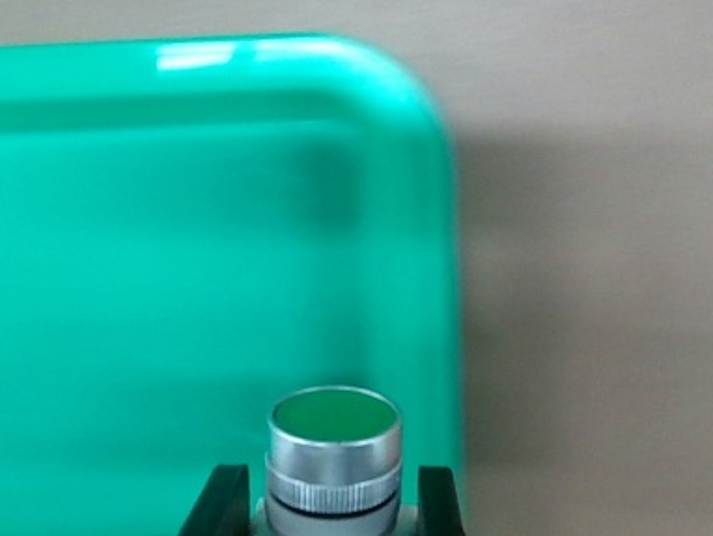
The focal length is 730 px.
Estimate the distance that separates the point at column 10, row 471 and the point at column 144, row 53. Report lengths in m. 0.152 meters
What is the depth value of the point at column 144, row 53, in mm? 192 millimeters
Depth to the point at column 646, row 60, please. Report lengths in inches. 8.1 inches
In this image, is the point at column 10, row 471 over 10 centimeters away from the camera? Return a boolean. True
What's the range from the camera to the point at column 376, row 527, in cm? 13.3 centimeters
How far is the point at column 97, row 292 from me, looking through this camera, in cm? 23.2 centimeters
